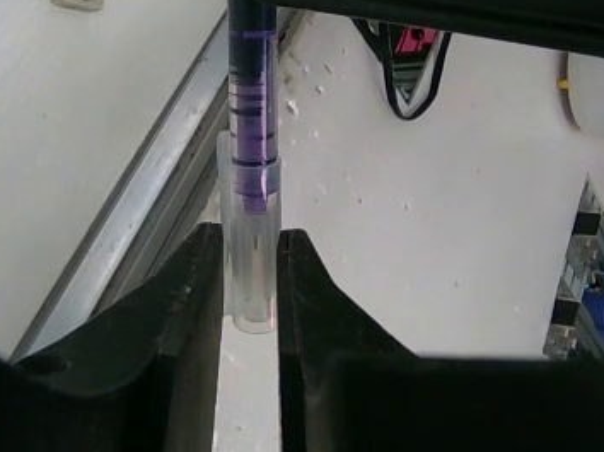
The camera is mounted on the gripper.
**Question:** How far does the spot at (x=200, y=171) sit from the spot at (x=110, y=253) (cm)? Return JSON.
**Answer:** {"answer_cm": 6.9}

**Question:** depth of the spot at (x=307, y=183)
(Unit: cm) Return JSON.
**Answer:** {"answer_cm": 42.6}

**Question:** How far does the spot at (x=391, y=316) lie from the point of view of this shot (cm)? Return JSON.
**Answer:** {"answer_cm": 51.3}

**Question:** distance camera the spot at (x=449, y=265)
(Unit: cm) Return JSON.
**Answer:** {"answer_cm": 57.6}

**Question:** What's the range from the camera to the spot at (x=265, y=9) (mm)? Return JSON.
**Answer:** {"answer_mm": 122}

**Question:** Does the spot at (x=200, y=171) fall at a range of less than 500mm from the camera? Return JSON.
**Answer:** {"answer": true}

